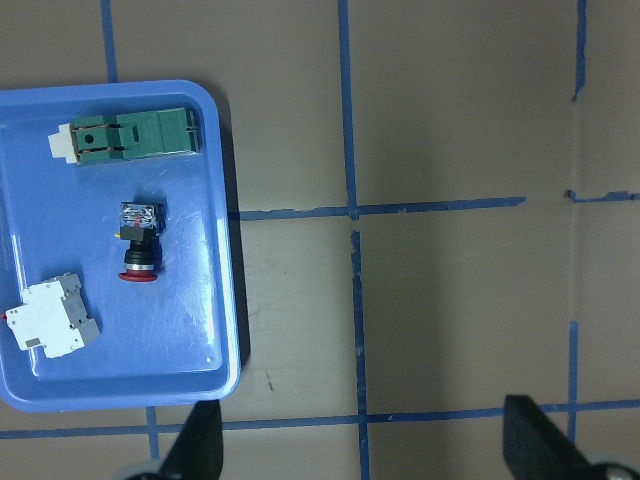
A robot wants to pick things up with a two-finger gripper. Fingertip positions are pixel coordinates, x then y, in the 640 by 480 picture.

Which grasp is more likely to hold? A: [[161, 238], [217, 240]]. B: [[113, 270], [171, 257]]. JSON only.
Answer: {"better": "B", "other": "finger_hits_object"}

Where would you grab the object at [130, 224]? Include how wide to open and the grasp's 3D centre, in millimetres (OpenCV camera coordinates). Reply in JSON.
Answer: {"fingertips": [[112, 237], [170, 241]], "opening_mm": 62, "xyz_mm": [-191, -2, 489]}

